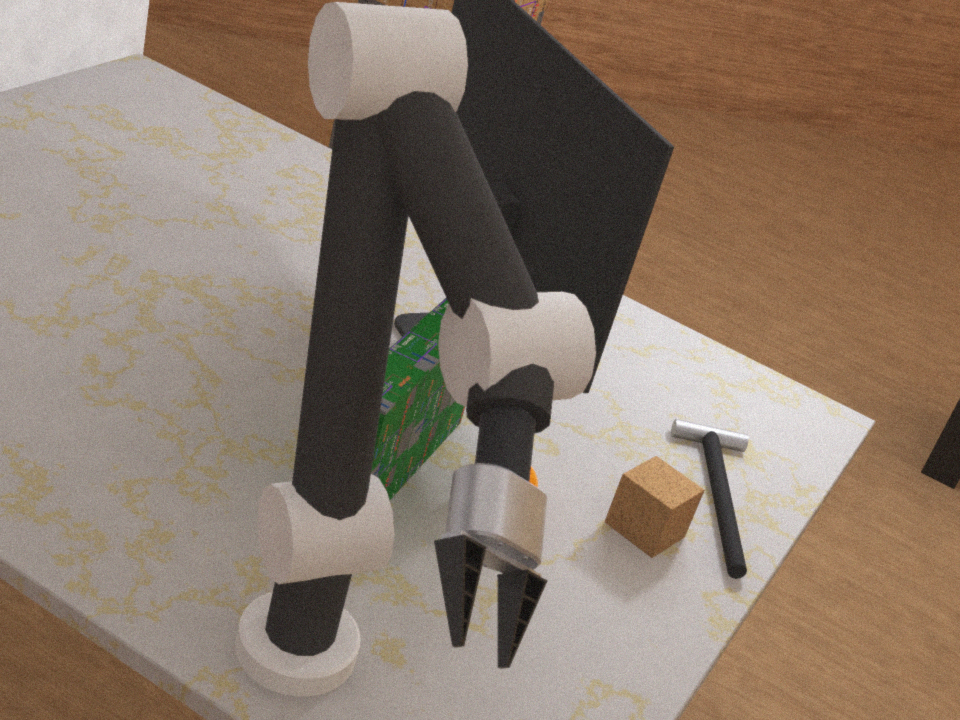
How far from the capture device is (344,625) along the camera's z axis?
149.9 cm

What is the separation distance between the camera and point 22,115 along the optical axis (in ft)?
7.756

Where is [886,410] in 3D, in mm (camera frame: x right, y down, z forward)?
(1096, 136, 3736)

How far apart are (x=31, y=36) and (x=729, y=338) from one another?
6.966 ft

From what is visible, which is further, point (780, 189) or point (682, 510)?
point (780, 189)

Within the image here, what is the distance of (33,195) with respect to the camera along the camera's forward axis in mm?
2155

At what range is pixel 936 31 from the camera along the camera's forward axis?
5279mm

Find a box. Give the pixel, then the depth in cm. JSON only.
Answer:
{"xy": [654, 506], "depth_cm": 175.2}

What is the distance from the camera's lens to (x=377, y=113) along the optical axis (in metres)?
1.192

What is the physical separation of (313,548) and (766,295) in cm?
299.3

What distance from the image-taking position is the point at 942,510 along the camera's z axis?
3395 mm

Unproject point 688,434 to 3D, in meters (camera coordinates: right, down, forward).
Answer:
(0.303, 0.108, 2.012)

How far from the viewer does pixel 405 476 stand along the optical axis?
176.8cm

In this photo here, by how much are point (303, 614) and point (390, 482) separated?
0.325 metres

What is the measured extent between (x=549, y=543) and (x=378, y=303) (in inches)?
23.19

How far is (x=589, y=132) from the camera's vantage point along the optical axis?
174.3 centimetres

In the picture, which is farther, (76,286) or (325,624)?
(76,286)

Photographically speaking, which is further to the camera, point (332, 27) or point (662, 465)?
point (662, 465)
